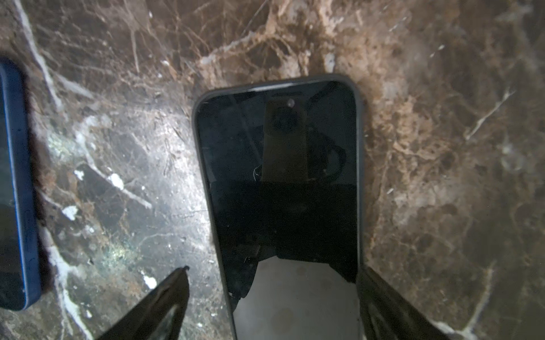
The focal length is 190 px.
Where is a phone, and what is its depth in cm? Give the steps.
Location: (279, 139)
Endpoints: (208, 207), (361, 207)
Apparent size = 361 - 208 = 153 px
Real size: about 8.3 cm
Distance from the camera = focal length * real size / apparent size = 190 * 8.3 / 153 = 10.3 cm
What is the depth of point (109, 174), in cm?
10.8
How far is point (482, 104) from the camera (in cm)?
8.5
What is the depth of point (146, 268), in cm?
11.9
